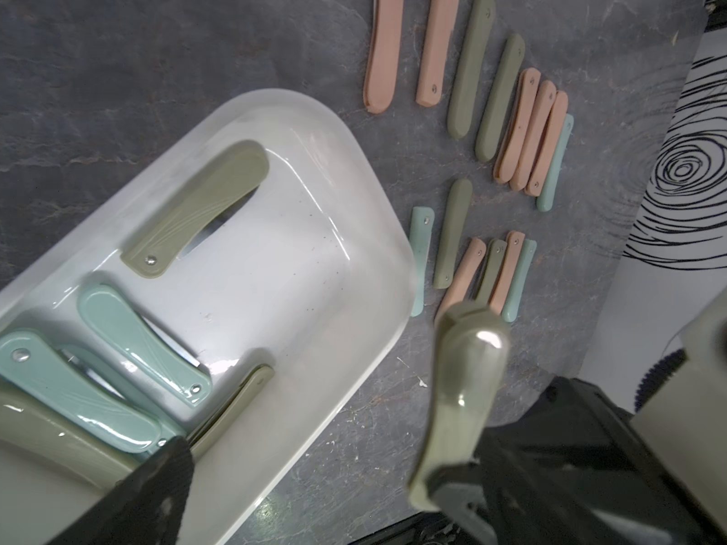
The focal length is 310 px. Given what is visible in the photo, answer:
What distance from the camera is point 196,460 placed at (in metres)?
0.20

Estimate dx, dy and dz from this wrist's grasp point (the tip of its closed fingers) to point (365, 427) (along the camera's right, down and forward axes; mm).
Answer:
(11, 98, 220)

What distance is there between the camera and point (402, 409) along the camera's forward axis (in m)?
0.34

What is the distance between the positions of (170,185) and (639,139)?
61.8cm

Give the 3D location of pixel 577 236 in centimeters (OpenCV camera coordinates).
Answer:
(29.6, -4.6, 46.0)

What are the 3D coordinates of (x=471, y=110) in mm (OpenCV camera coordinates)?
(91, -131, 274)

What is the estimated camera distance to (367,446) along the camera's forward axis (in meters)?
0.32

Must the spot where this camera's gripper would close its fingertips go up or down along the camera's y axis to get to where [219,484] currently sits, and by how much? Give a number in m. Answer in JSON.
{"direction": "down", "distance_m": 0.079}

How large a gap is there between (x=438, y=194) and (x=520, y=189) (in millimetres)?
111

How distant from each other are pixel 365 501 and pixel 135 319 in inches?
12.28

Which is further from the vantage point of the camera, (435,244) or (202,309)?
(435,244)

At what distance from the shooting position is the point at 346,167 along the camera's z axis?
0.547ft

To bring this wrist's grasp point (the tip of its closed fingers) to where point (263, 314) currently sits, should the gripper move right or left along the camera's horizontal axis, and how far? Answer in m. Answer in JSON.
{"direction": "left", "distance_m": 0.064}

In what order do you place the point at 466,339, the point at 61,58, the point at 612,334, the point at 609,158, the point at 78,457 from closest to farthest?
the point at 466,339 < the point at 61,58 < the point at 78,457 < the point at 609,158 < the point at 612,334

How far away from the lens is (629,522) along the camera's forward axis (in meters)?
0.11

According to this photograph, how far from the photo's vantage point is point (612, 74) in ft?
1.32

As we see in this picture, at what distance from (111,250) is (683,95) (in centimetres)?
83.3

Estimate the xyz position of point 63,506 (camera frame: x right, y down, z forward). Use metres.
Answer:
(-0.156, 0.114, 0.141)

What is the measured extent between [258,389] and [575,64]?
44.4 centimetres

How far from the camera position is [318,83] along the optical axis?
20.4cm

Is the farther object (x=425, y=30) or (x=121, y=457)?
(x=425, y=30)

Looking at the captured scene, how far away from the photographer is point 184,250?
0.18 meters

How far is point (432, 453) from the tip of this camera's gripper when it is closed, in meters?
0.05

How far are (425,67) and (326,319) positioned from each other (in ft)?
0.65

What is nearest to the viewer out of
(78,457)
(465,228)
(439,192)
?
(78,457)

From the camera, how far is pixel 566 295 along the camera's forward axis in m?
0.49

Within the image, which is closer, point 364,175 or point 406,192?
point 364,175
